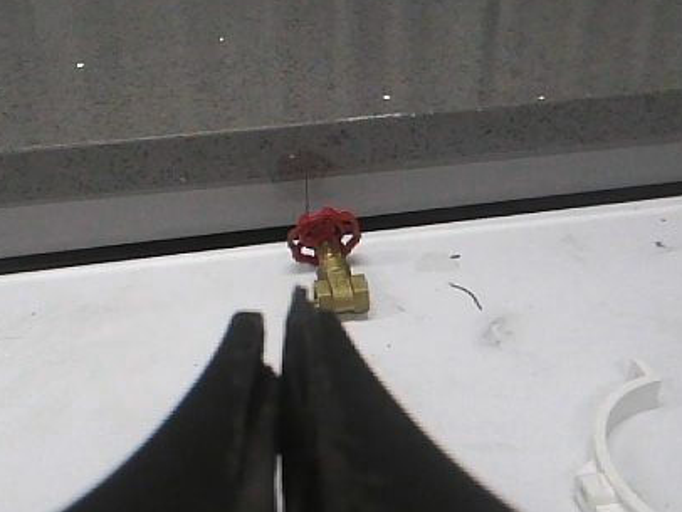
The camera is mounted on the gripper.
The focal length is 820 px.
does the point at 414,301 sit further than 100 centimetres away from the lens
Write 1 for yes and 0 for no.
0

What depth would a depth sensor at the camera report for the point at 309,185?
60.1 centimetres.

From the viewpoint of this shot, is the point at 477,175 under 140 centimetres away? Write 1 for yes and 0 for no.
1

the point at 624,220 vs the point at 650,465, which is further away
The point at 624,220.

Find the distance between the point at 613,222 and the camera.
64.6 centimetres.

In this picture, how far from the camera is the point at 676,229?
63.6 centimetres.

